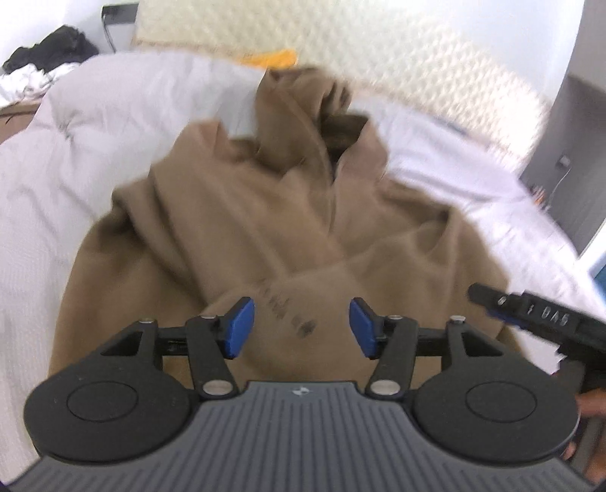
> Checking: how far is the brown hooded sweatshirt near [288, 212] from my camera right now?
12.7 inches
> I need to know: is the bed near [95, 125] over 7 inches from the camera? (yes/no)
yes
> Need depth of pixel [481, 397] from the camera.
2.0 inches
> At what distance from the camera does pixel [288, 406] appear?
2.2 inches
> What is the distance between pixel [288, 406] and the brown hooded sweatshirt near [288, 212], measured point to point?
10.8 inches
